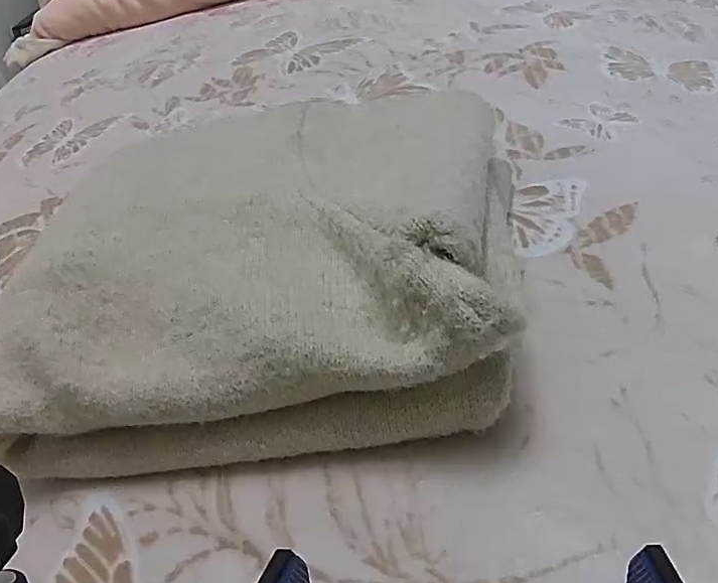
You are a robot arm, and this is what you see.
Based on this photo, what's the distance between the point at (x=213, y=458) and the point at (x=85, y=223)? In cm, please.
Somewhere around 14.4 cm.
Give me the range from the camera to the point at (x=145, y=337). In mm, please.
It's about 257 mm away.
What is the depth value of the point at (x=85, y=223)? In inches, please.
The depth is 11.9 in.
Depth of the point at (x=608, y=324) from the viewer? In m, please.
Its depth is about 0.281 m.
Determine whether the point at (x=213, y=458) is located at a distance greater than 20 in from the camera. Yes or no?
no
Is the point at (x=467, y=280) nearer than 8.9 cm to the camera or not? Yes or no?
no
